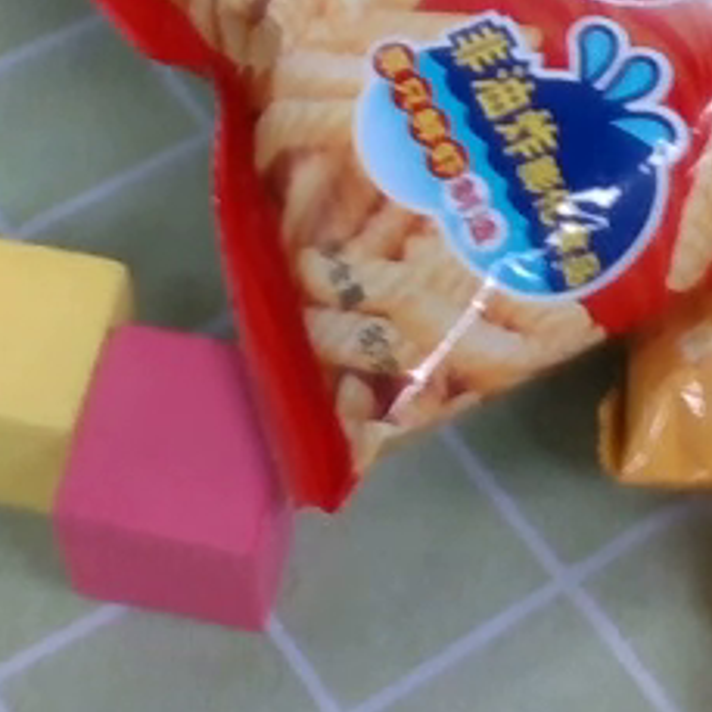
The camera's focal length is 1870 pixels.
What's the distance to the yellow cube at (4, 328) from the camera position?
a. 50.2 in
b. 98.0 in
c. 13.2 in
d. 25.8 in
c
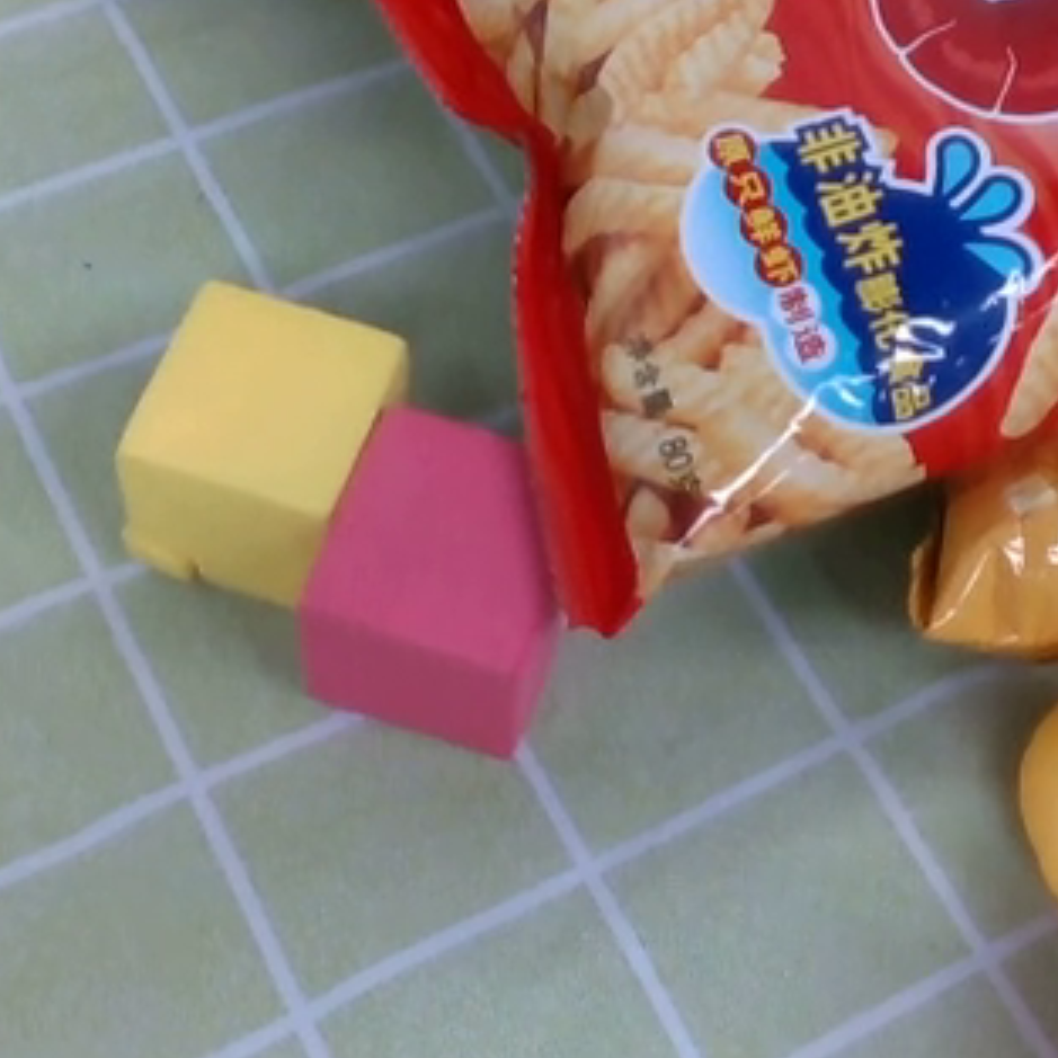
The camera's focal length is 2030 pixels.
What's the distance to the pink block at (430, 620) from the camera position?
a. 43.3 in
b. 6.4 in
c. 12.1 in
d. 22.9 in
c
